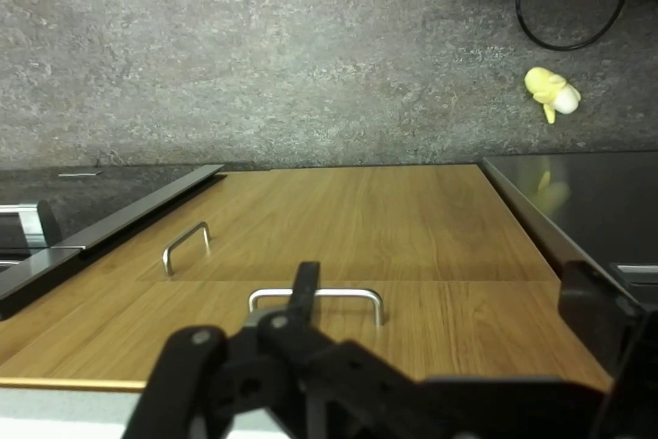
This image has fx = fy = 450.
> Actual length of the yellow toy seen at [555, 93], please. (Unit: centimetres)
11.3 centimetres.
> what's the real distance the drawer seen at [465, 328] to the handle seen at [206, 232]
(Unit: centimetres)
37.4 centimetres.
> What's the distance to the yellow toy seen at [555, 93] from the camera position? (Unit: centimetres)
91.6 centimetres.
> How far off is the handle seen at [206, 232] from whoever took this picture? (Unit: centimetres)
58.1 centimetres.
